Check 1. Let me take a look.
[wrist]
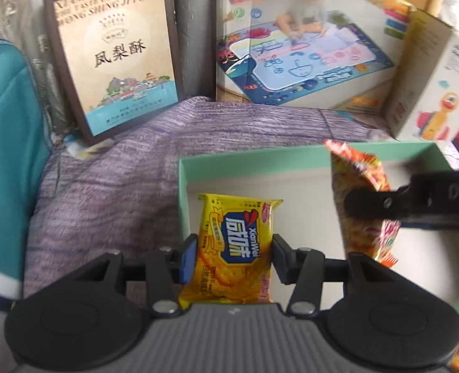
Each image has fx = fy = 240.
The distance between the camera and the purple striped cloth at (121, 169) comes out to 27 centimeters.
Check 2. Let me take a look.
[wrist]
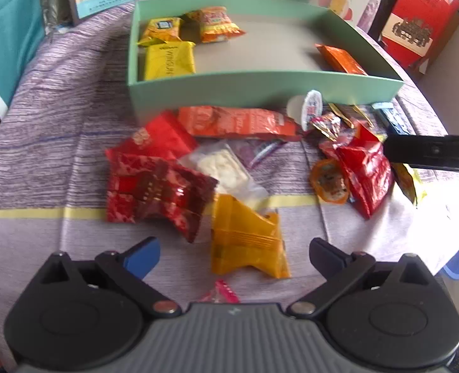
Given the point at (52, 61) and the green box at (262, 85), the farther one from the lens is the point at (52, 61).
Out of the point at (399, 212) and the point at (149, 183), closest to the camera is the point at (149, 183).
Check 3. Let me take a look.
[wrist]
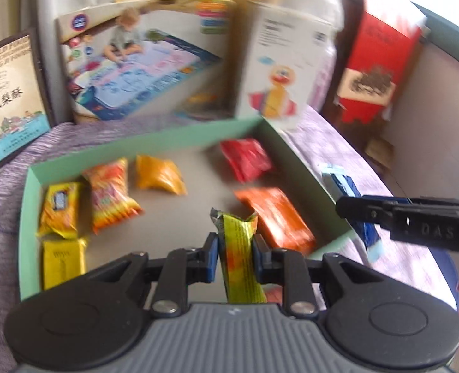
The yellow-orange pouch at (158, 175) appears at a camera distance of 30 centimeters.
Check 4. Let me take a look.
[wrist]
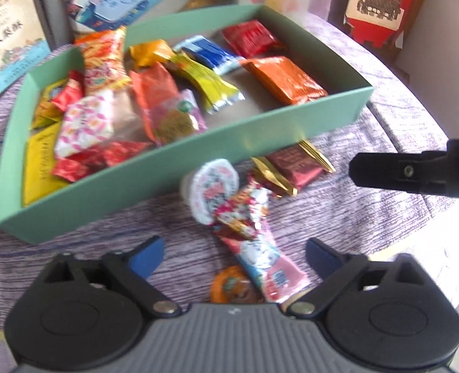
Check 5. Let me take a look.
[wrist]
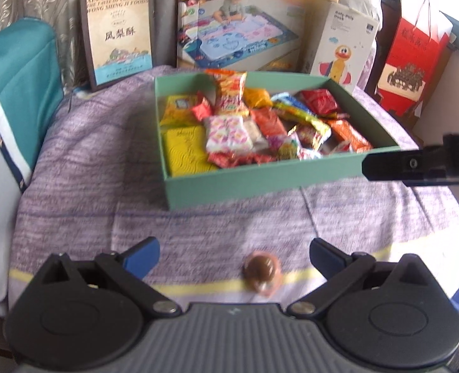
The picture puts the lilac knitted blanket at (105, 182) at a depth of 28 centimeters.
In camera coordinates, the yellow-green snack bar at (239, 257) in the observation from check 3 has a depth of 13 centimeters.
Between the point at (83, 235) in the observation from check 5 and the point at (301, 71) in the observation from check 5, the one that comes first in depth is the point at (83, 235) in the observation from check 5.
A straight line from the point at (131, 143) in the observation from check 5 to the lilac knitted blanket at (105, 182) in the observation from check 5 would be 8 centimeters long.
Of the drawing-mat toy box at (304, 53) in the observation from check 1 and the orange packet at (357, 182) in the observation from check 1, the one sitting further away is the drawing-mat toy box.
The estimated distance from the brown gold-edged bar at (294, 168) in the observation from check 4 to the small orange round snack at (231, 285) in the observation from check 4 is 11 centimeters.
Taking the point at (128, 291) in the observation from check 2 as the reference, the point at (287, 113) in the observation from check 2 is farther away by 18 centimeters.
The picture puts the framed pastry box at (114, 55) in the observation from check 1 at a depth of 24 centimeters.
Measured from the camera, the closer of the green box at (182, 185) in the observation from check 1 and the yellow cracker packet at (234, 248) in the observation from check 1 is the yellow cracker packet.
